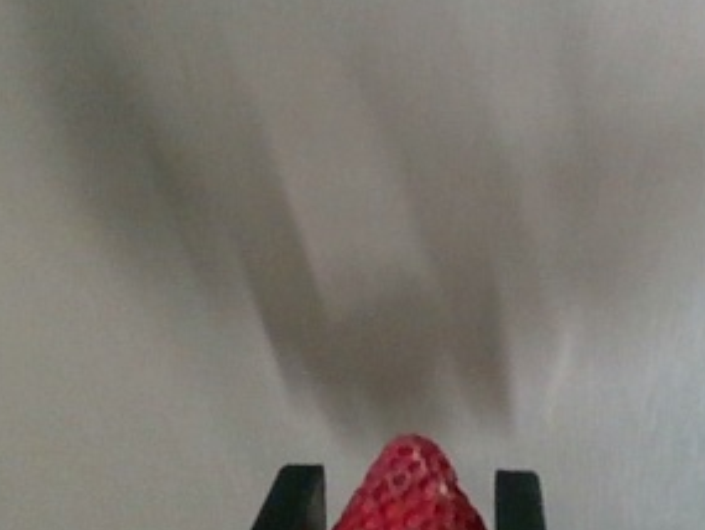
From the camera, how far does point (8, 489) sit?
21.3 centimetres

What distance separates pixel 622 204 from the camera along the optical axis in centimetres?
16.3

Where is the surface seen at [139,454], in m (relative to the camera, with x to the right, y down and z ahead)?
(-0.042, 0.038, 0.203)

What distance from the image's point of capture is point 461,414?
18.3 centimetres

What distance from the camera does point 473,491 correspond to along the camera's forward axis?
18.8 cm

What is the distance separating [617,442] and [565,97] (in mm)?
66

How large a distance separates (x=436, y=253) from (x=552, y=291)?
0.02m

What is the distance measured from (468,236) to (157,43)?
0.07m

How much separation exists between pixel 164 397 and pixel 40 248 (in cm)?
3.7

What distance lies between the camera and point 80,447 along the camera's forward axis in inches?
8.10

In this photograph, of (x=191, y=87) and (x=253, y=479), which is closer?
(x=191, y=87)

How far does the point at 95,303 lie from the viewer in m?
0.19

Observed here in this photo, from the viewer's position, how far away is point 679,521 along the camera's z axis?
18.0 cm

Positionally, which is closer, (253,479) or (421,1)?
(421,1)

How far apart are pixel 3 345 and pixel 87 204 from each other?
3.7cm

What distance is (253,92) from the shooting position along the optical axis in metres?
0.17

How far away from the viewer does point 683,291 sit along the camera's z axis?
165 mm

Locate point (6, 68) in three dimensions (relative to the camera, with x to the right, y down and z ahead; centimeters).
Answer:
(-6.3, -3.7, 18.3)

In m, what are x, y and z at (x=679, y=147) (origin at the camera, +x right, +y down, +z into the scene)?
(0.056, -0.020, 0.157)

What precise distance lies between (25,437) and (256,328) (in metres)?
0.06

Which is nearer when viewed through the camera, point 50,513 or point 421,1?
point 421,1
